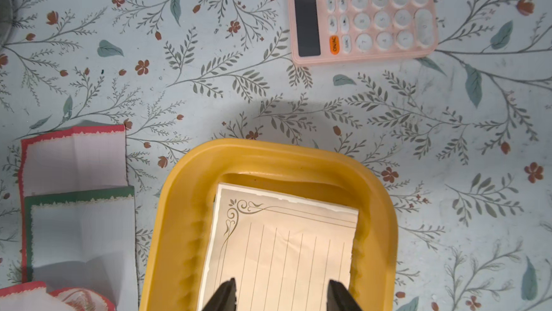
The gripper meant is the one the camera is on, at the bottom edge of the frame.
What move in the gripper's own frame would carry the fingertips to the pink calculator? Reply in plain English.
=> The arm brings its fingertips to the pink calculator by translating the gripper 6.0 cm right, 11.7 cm up and 18.1 cm forward.
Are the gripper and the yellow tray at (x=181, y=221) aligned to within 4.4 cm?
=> no
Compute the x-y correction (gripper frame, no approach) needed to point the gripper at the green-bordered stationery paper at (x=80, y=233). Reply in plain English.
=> In the gripper's frame, pointing the fingers straight at the green-bordered stationery paper at (x=80, y=233) calls for a shift of 21.2 cm left and 6.1 cm down.
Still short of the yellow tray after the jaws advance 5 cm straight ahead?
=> yes
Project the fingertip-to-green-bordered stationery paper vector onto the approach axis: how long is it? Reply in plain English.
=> The fingertips would draw even with the green-bordered stationery paper after a forward move of 10.5 cm.
